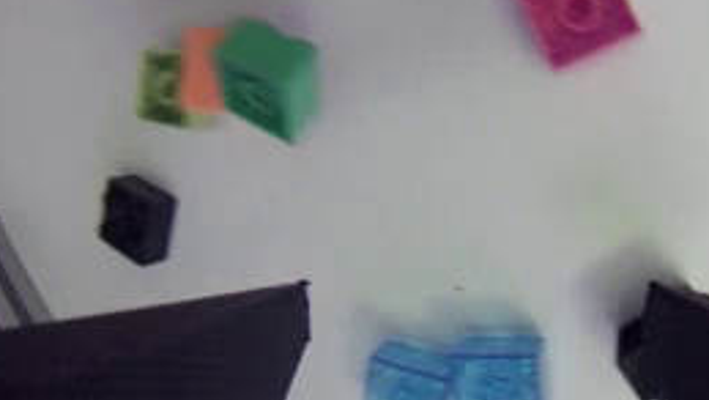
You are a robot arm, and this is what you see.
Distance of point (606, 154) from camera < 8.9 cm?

nope

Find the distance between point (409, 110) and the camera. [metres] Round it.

0.23 m

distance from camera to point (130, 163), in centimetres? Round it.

30 cm

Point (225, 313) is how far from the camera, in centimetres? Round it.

9 cm

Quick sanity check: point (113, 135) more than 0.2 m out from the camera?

yep

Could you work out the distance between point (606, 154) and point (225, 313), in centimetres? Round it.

16 cm

